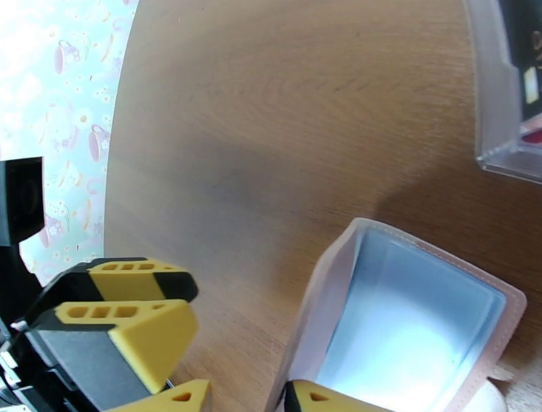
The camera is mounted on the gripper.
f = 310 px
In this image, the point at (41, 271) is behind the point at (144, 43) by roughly 104 mm.
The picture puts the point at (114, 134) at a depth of 445 mm.
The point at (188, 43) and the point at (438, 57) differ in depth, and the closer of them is the point at (438, 57).
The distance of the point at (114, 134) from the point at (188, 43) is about 244 mm.
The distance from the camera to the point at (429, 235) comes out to 123 mm.
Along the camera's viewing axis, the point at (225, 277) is 227 mm out.
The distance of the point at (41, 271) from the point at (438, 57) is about 670 mm.
